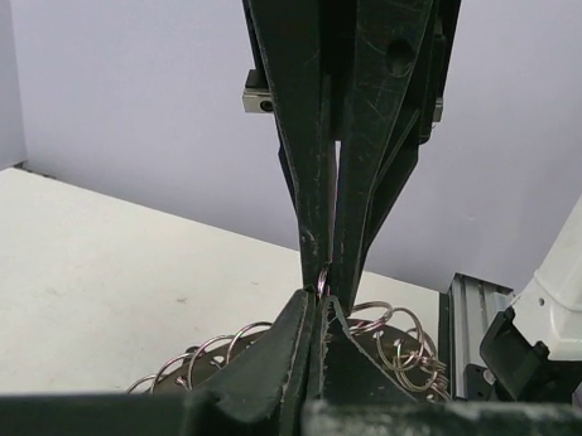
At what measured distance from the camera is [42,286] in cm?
59.1

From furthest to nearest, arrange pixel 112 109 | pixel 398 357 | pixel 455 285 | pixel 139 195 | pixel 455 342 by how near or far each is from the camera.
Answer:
pixel 139 195 → pixel 112 109 → pixel 455 285 → pixel 455 342 → pixel 398 357

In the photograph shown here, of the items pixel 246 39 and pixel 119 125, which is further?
pixel 119 125

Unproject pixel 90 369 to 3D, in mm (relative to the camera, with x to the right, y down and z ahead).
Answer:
(-196, 150, 495)

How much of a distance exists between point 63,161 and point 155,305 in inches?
15.51

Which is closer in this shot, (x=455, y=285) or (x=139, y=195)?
(x=455, y=285)

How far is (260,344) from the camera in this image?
0.332ft

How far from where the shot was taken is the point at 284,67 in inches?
5.63

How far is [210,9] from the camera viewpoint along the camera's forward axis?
688 mm

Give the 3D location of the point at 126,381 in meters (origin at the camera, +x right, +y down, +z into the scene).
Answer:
(-0.159, 0.160, 0.489)

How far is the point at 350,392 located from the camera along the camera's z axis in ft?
0.247

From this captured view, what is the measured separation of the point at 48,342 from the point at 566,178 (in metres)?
0.658

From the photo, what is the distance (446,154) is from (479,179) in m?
0.059

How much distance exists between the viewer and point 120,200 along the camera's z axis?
2.605 feet

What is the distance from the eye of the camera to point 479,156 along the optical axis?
2.185 ft

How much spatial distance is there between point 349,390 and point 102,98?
798 millimetres

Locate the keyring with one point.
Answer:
[402,335]

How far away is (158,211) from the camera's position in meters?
0.846
